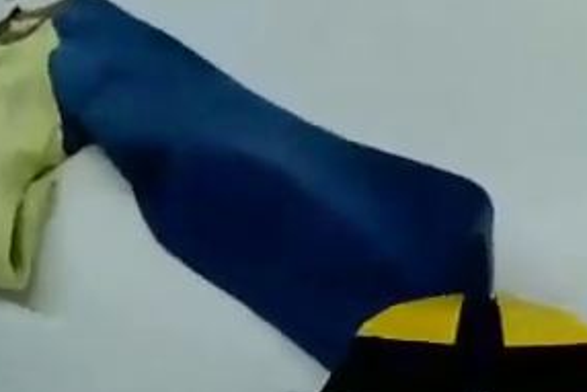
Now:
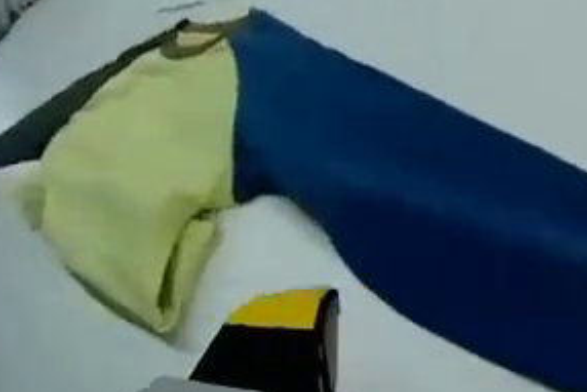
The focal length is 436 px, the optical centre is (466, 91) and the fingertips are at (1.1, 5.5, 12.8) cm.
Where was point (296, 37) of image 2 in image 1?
[116, 13]
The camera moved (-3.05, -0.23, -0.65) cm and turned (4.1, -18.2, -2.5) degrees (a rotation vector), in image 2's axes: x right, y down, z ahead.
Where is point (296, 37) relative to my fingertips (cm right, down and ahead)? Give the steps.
Same point in image 1: (116, 13)
Lens distortion: too large to triangulate
Estimated depth ≈ 32.1 cm
Right of the camera ≈ -13.3 cm
Down from the camera ≈ -4.2 cm
Offset = (right, down, depth) - fingertips = (-13.3, -4.2, 32.1) - (1.1, 5.5, 12.8) = (-14.4, -9.7, 19.3) cm
If I closed now, would that point be between the fingertips? no
